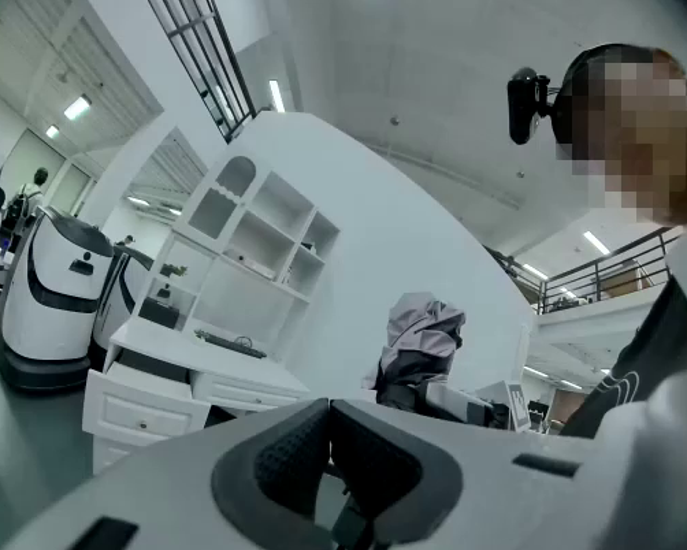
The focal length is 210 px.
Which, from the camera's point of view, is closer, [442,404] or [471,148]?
[442,404]

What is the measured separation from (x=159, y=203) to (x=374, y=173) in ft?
17.46

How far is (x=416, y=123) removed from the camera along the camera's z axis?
12.736 feet

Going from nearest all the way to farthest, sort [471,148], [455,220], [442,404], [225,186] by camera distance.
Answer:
[442,404] < [225,186] < [455,220] < [471,148]

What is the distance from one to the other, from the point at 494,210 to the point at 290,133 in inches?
205.99

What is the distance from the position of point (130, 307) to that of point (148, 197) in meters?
4.85

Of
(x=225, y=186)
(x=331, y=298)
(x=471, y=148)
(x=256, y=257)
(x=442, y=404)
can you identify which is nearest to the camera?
(x=442, y=404)

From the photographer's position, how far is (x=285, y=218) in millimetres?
1569

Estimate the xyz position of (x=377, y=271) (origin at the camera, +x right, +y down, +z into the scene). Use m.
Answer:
(0.280, -0.031, 1.729)

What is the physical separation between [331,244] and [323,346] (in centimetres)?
79.0

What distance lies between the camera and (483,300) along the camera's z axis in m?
1.70

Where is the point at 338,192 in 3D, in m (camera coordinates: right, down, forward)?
(-0.039, -0.825, 2.016)

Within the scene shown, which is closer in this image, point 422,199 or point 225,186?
point 225,186

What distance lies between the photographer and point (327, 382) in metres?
1.40

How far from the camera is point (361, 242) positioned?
181.9 centimetres

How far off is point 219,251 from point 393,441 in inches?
47.63

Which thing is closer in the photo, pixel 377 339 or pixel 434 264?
pixel 377 339

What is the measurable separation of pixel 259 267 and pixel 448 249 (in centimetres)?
163.4

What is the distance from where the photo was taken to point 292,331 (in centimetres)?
142.9

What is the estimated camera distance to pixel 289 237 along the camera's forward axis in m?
1.34

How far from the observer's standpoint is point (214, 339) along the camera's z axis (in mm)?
1065

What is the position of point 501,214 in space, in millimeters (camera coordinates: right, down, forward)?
(4213, -1708, 4850)

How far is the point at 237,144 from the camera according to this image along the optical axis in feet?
3.47
